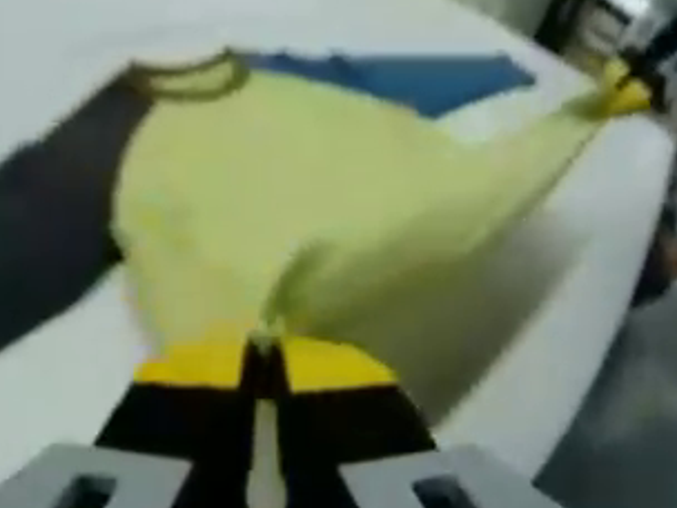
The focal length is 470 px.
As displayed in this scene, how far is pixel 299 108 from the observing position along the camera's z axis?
17.17 inches

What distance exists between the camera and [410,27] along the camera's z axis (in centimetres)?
66.6

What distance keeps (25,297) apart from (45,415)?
0.08 meters

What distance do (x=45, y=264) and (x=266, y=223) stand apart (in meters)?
0.15

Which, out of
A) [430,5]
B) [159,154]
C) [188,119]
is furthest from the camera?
[430,5]

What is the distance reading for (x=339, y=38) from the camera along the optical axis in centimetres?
57.2

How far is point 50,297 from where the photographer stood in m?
0.25

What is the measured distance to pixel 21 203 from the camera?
0.906ft

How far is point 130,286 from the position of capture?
0.27 metres

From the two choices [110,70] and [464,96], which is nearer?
[110,70]

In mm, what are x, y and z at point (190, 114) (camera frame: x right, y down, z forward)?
(-130, -121, 389)

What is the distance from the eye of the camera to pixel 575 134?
298 mm

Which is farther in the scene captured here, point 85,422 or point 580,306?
point 580,306

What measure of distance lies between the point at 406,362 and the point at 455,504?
0.765ft

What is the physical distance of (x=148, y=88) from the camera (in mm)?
387

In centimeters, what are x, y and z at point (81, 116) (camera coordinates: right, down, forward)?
(-21.7, -10.9, 34.6)

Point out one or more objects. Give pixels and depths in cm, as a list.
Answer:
- yellow shirt (286, 194): 35.6 cm
